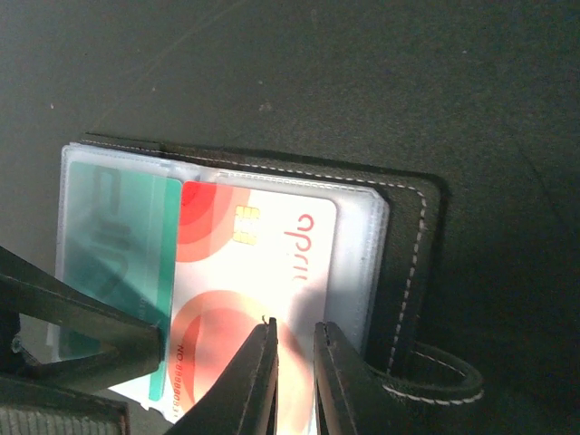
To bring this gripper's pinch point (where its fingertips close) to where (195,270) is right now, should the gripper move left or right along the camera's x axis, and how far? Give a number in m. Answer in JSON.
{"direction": "left", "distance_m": 0.033}

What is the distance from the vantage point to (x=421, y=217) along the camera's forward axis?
8.7cm

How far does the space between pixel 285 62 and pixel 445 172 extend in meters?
0.058

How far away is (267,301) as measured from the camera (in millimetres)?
102

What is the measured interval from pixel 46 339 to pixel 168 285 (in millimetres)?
116

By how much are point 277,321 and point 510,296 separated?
58mm

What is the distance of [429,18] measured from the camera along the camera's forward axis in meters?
0.087

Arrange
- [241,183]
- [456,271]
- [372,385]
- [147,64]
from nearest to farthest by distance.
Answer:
[372,385], [456,271], [241,183], [147,64]

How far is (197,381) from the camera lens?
0.384 feet

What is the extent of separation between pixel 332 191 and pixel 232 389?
0.053m

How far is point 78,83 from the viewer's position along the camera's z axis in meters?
0.164

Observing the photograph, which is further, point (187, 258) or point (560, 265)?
point (187, 258)

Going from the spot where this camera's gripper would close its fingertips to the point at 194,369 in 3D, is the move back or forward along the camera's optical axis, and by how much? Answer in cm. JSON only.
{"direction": "forward", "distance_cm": 2.2}

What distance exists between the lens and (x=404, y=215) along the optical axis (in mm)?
88

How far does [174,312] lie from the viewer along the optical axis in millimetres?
122

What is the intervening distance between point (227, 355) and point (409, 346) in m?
0.055

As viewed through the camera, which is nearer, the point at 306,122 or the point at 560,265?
the point at 560,265

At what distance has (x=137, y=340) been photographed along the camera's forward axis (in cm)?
12.2

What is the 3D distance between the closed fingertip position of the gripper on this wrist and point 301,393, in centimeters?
1.5

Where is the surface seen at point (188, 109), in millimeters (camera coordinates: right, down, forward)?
(-36, -40, 129)

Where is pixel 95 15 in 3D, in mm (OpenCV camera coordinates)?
(-85, -90, 156)

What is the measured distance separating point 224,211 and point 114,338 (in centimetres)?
6.0

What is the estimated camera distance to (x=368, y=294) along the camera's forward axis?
0.089 metres

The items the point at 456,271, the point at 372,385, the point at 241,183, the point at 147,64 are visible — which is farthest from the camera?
the point at 147,64

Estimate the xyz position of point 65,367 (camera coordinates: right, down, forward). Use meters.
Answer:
(-0.080, 0.054, 0.126)

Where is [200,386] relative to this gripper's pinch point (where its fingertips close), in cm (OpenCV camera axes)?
(-3.1, 2.2, 2.1)
